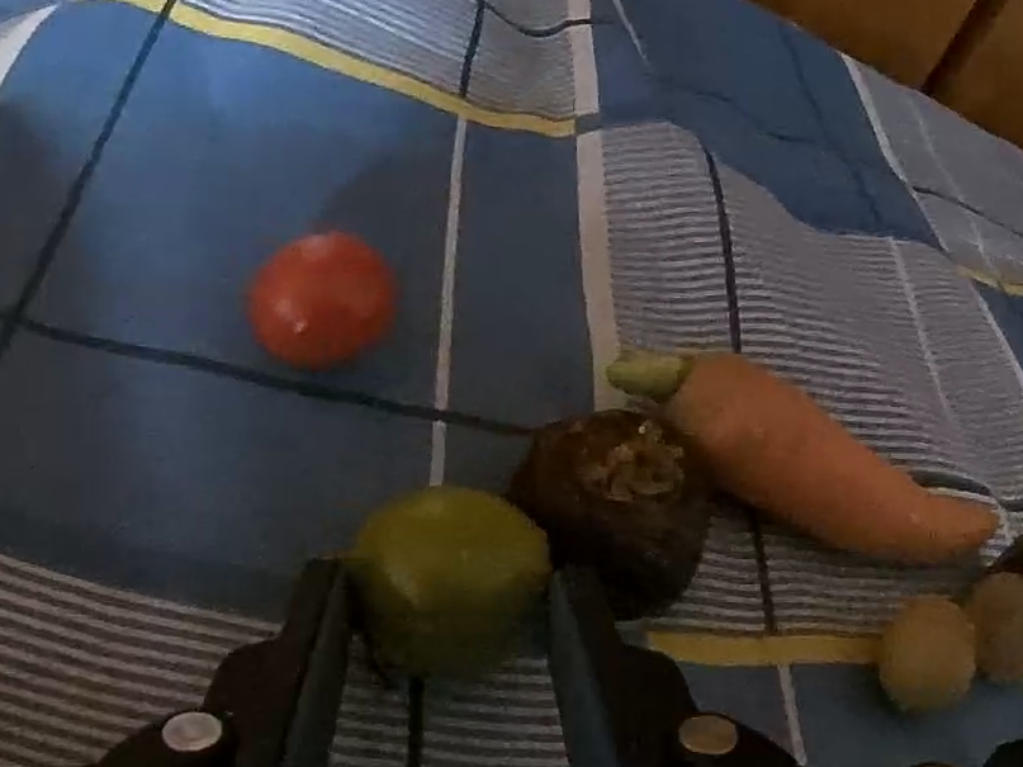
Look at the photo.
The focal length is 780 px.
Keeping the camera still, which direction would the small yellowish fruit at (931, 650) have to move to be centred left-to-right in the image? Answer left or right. left
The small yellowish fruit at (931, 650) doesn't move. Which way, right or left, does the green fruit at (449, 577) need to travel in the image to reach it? right
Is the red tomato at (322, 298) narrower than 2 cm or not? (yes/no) no
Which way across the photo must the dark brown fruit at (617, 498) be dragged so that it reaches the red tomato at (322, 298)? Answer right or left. left
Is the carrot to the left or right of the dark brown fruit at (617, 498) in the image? right
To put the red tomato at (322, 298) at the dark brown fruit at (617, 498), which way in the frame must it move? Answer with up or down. down
